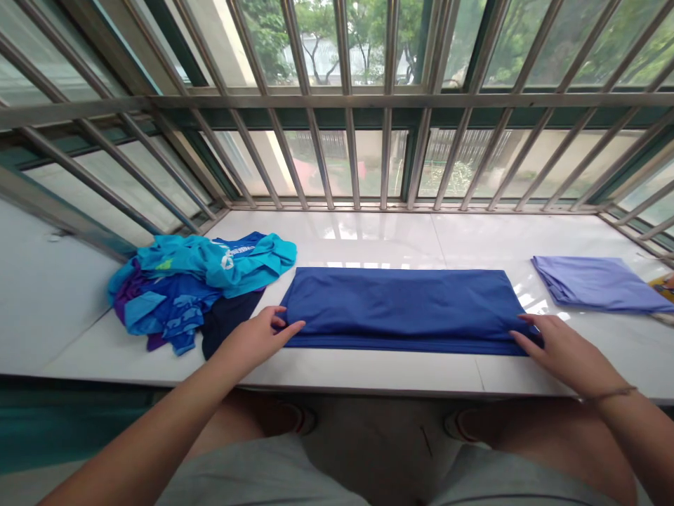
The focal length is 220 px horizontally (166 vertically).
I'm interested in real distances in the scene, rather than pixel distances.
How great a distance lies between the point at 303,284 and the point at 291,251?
0.15 m

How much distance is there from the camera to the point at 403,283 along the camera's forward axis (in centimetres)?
52.0

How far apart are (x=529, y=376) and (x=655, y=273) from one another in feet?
2.06

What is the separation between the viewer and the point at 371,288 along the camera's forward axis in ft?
1.72

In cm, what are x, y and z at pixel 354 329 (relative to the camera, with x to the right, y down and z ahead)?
(3.9, 20.8, 46.1)

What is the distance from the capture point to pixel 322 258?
119.8 cm

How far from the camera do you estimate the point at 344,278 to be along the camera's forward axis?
56.8cm

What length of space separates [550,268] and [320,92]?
32.44 inches

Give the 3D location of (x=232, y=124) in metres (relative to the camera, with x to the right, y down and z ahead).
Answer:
(-0.282, -0.469, 0.637)

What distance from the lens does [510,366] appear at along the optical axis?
1.207 feet

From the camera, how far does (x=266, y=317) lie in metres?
0.44

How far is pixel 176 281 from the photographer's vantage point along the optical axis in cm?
55.8

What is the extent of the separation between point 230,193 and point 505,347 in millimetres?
1065

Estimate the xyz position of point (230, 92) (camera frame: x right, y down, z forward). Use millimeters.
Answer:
(-248, -508, 548)

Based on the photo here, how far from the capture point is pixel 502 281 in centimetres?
48.8

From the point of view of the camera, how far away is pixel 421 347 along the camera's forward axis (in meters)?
0.42

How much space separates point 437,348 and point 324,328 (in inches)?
9.20

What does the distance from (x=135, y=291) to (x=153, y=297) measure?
0.06 metres
